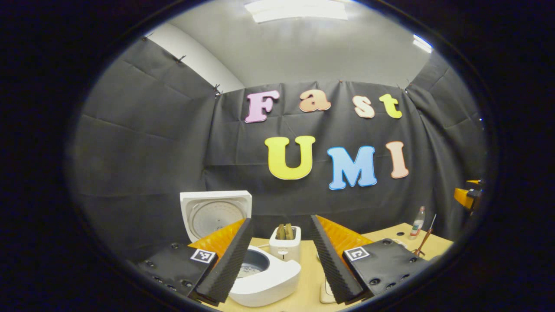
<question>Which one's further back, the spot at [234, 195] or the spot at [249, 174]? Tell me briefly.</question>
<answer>Farther: the spot at [249, 174]</answer>
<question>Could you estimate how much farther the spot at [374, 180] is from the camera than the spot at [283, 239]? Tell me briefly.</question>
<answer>Roughly 221 mm farther from the camera.</answer>
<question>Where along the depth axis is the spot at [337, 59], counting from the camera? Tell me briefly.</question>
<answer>Maybe 1605 mm.</answer>
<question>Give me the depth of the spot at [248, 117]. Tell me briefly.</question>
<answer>Approximately 1166 mm.</answer>
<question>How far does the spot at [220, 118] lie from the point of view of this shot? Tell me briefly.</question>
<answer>About 1238 mm.</answer>
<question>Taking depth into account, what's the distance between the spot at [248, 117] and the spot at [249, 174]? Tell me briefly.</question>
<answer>Around 579 mm, point to point.</answer>
